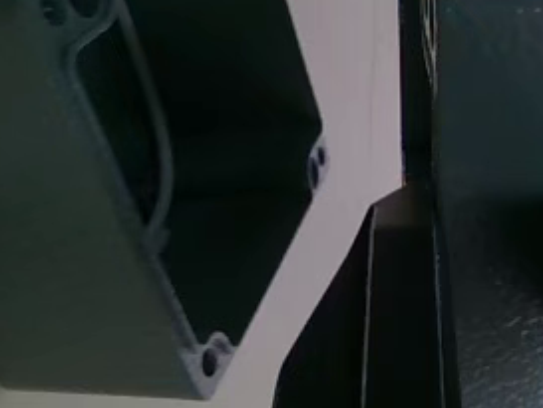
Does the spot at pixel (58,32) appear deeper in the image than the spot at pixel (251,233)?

no

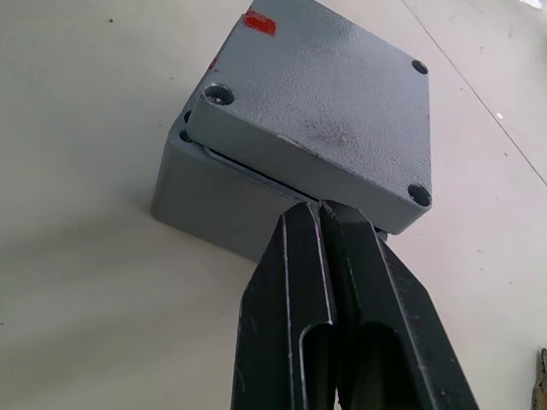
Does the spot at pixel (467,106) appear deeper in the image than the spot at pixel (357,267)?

yes

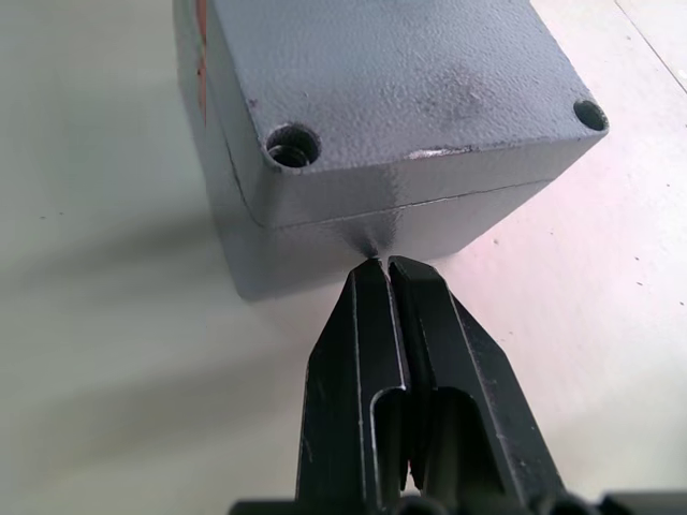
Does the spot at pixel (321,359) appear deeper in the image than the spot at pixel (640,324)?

no

